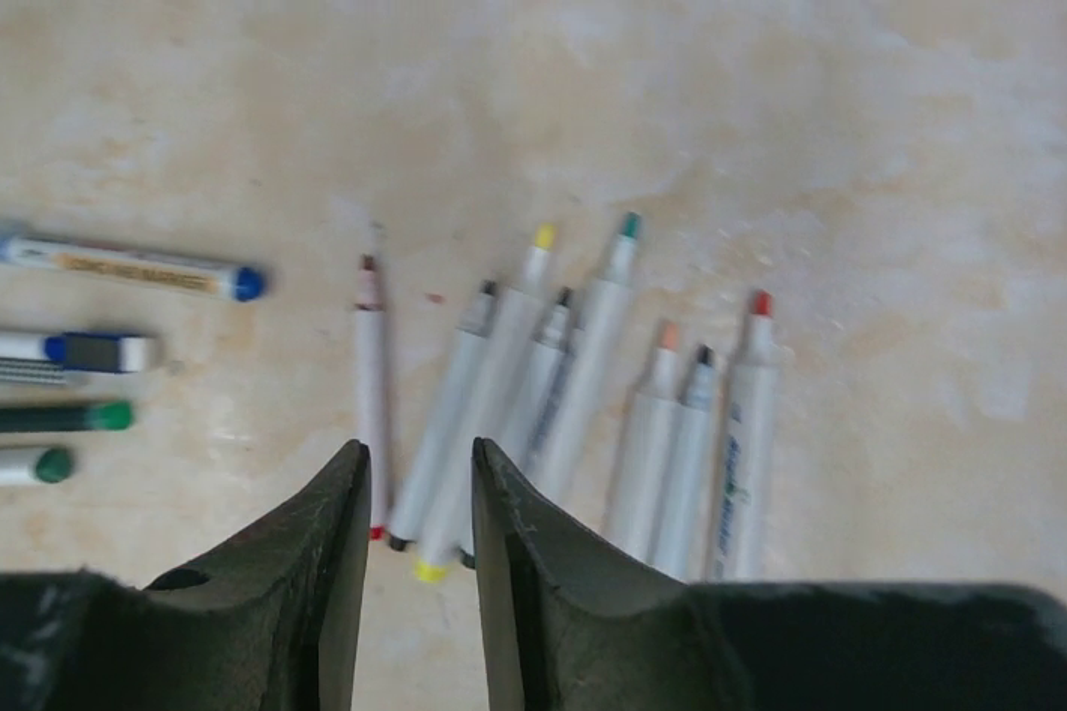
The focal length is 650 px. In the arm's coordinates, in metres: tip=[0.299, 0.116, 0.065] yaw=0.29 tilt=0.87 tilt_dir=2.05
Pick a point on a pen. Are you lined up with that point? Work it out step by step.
Pen: pixel (409, 510)
Where the gripper would land if lowered straight down: (458, 431)
Error right in the image ≈ -0.015 m
Error up in the image ≈ -0.025 m
Image right, in the arm's axes = (cos(yaw), sin(yaw)) = (cos(0.29), sin(0.29)) = (0.958, 0.286)
Image up, in the arm's axes = (-sin(yaw), cos(yaw)) = (-0.286, 0.958)
Move = error right · image right + error up · image up = -0.015 · (0.958, 0.286) + (-0.025) · (-0.286, 0.958) = (-0.007, -0.028) m
New position = tip + move = (0.299, 0.116) + (-0.007, -0.028) = (0.292, 0.088) m
Distance to move = √((-0.007)² + (-0.028)²) = 0.029 m
Lined up (within 0.02 m)? 0.029 ≥ 0.02, so no
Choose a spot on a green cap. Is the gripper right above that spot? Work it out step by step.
Green cap: pixel (56, 466)
Where the gripper would land if lowered straight down: (458, 431)
Error right in the image ≈ -0.144 m
Error up in the image ≈ -0.018 m
Image right, in the arm's axes = (cos(yaw), sin(yaw)) = (cos(0.29), sin(0.29)) = (0.958, 0.286)
Image up, in the arm's axes = (-sin(yaw), cos(yaw)) = (-0.286, 0.958)
Move = error right · image right + error up · image up = -0.144 · (0.958, 0.286) + (-0.018) · (-0.286, 0.958) = (-0.133, -0.058) m
New position = tip + move = (0.299, 0.116) + (-0.133, -0.058) = (0.166, 0.058) m
Distance to move = √((-0.133)² + (-0.058)²) = 0.145 m
Lined up (within 0.02 m)? 0.145 ≥ 0.02, so no
